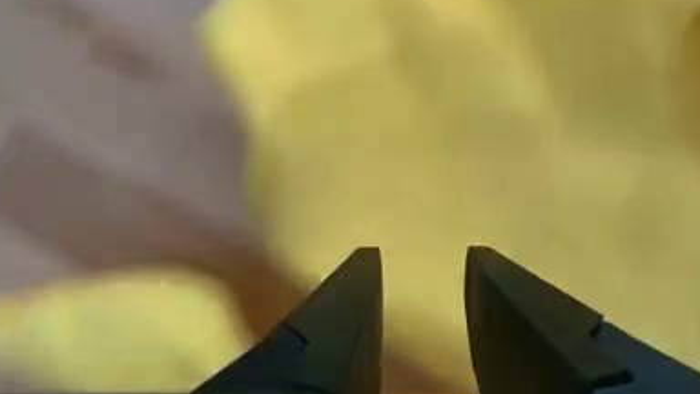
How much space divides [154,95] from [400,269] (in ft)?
0.352

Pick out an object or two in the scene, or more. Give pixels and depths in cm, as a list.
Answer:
- yellow towel [513,115]: 16.2 cm

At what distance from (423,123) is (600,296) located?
0.248 ft

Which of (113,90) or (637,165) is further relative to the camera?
(113,90)

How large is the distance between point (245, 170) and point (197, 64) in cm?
4.1

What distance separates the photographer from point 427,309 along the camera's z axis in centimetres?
18.7

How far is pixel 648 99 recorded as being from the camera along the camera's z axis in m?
0.156

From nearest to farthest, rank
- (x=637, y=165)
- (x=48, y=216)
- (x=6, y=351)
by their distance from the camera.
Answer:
(x=637, y=165) < (x=6, y=351) < (x=48, y=216)

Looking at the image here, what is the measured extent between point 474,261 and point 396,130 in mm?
77

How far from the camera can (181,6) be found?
0.207 metres

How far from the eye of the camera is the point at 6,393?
0.239 meters

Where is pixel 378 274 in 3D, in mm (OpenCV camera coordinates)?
(5, 12, 94)

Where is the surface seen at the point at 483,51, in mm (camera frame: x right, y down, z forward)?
(36, -39, 157)

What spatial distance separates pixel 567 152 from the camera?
0.164m

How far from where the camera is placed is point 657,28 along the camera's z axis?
5.82 inches

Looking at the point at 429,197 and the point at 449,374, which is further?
the point at 449,374

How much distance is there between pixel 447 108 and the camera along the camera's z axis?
16.5 cm

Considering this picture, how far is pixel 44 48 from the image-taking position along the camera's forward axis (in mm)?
218
